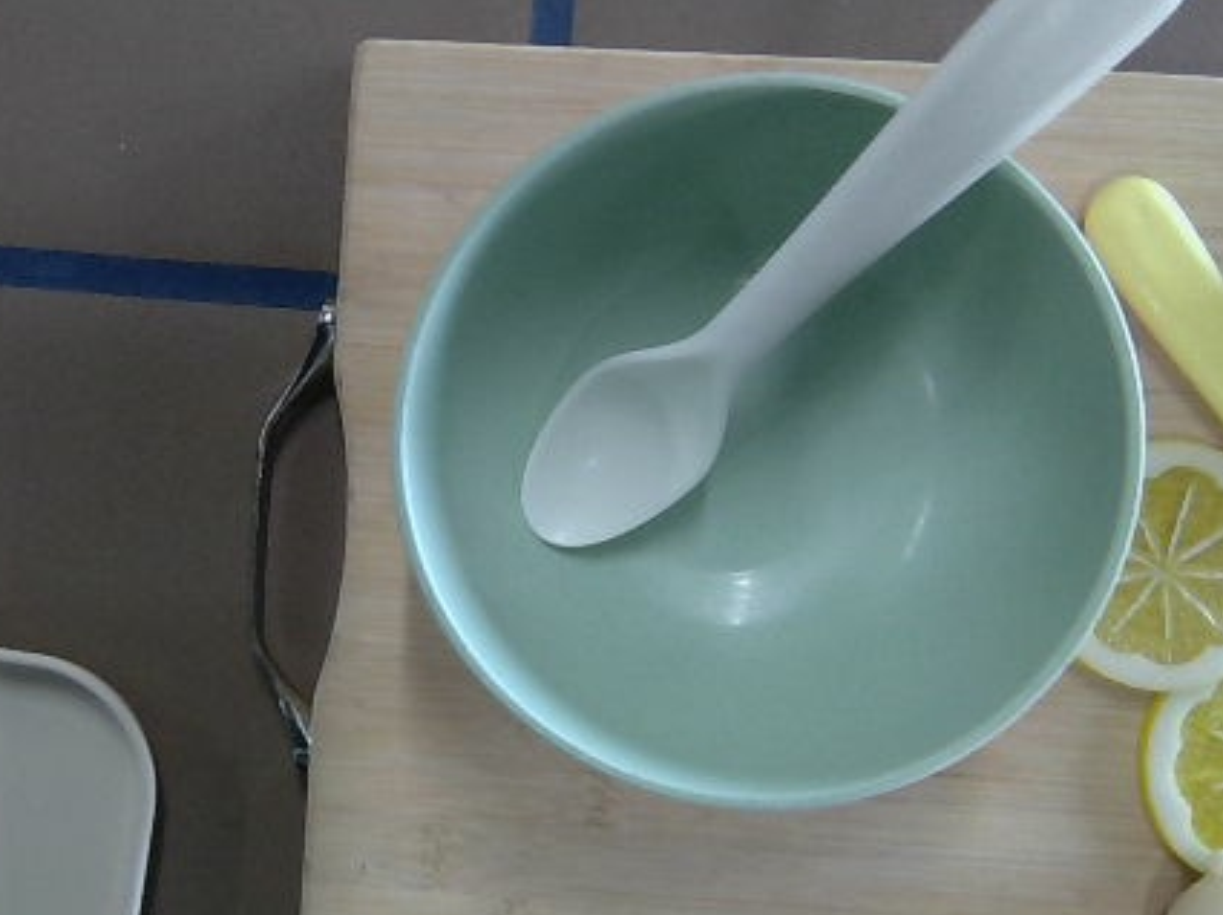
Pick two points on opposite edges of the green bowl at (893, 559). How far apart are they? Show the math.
Real span ~ 13.5 cm
Edge pixels: (448, 263), (1088, 627)
Apparent span = sqrt((1088 - 448)**2 + (627 - 263)**2) = 736 px
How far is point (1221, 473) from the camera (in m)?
0.31
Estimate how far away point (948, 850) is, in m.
0.32
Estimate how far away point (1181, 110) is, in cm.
30.8
